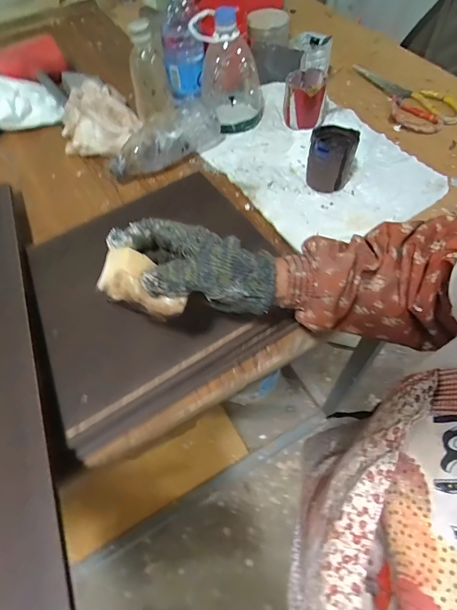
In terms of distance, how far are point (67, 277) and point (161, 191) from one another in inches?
7.29

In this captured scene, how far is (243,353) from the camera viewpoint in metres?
0.438

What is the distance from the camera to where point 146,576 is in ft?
3.401

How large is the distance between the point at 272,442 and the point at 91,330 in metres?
0.847

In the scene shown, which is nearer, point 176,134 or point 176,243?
point 176,243

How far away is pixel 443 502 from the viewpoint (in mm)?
189

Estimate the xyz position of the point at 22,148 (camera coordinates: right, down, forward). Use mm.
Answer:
(-361, -274, 659)

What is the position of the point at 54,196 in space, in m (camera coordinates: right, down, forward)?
(-0.281, -0.175, 0.604)

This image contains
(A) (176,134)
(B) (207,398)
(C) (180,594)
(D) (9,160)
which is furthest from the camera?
(C) (180,594)

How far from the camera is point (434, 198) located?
0.571 metres

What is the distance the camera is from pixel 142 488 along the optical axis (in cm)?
112.3

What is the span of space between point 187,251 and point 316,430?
1.036 metres

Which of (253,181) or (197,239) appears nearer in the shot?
(197,239)

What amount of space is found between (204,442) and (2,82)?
3.420ft

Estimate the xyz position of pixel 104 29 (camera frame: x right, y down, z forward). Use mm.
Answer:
(-291, -646, 881)

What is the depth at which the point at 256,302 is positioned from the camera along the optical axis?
1.126 feet

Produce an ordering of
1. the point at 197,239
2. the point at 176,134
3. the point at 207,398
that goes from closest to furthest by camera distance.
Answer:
the point at 197,239, the point at 207,398, the point at 176,134

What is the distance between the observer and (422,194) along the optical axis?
1.877 feet

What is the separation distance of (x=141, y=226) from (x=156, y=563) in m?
1.074

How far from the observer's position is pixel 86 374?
566 mm

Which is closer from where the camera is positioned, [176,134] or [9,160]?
[176,134]

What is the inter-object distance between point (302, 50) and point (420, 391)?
2.161 ft

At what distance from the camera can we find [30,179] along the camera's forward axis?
62.2 cm
